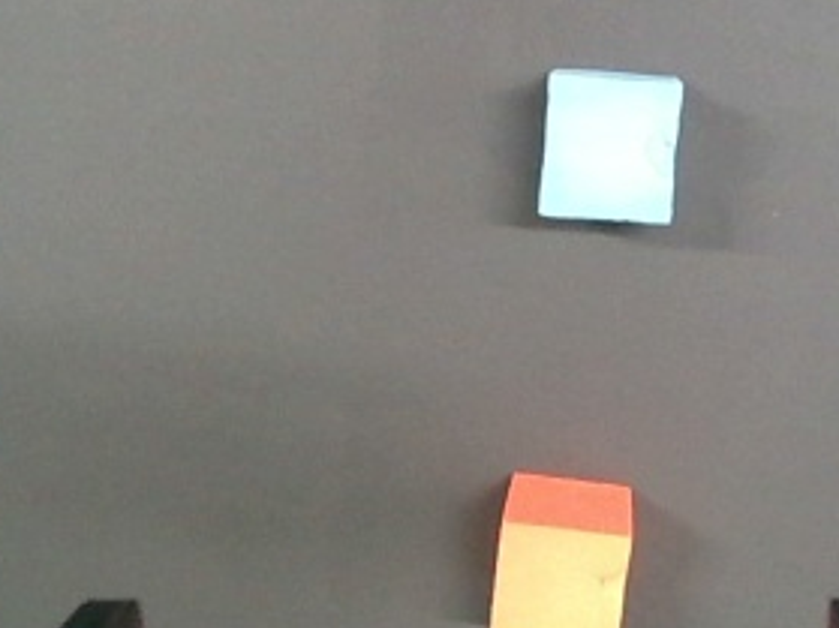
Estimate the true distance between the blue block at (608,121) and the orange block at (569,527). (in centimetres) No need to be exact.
It's about 19cm.

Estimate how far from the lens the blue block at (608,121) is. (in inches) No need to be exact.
Roughly 20in from the viewpoint.

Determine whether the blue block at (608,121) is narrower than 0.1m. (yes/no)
Yes.

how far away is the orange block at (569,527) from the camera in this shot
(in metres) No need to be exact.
Close to 0.54m.

